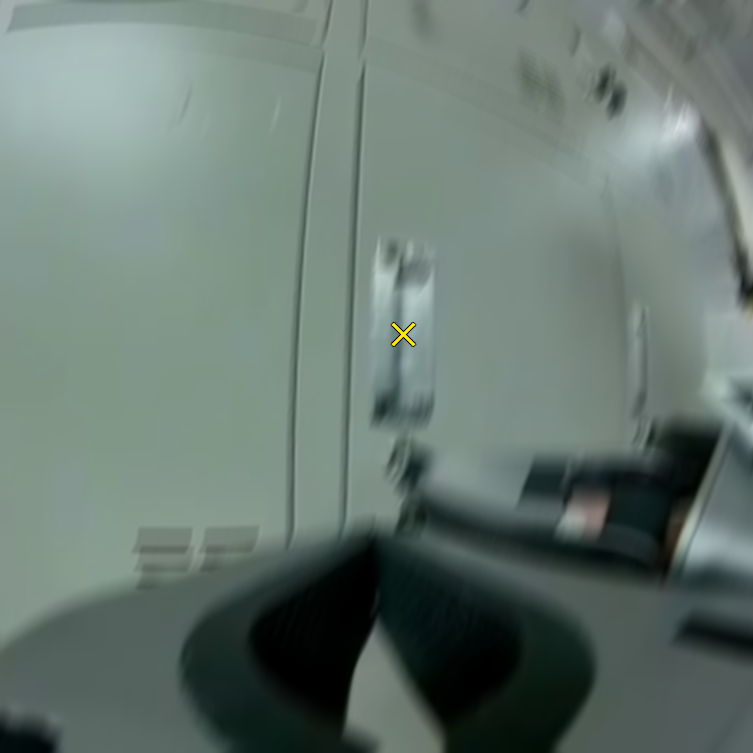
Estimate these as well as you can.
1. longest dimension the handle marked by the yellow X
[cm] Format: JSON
{"result_cm": 11.1}
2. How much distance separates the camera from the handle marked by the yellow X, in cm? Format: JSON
{"result_cm": 21.0}
